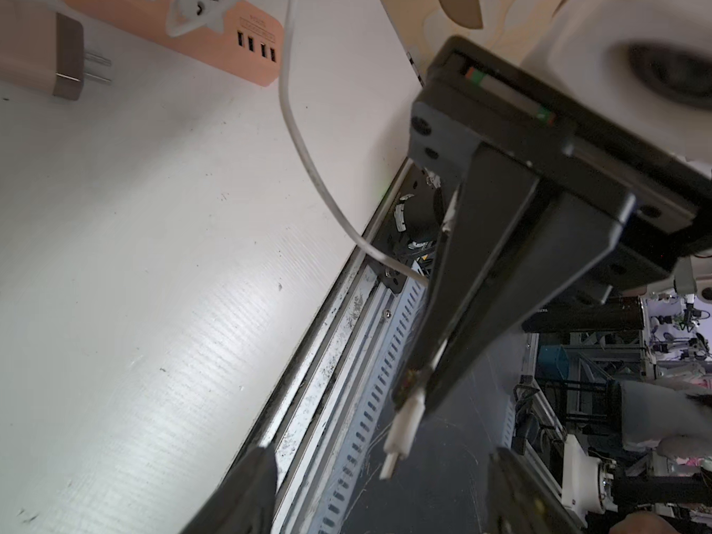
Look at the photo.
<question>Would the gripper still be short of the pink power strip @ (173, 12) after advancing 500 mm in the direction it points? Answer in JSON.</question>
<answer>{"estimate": false}</answer>
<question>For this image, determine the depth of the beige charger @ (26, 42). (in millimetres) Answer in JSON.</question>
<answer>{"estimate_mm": 198}</answer>
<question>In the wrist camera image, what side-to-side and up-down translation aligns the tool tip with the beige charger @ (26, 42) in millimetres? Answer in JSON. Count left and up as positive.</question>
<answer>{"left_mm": 201, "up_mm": 104}</answer>
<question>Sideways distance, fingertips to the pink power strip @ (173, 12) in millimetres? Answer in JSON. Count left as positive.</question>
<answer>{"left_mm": 150}</answer>
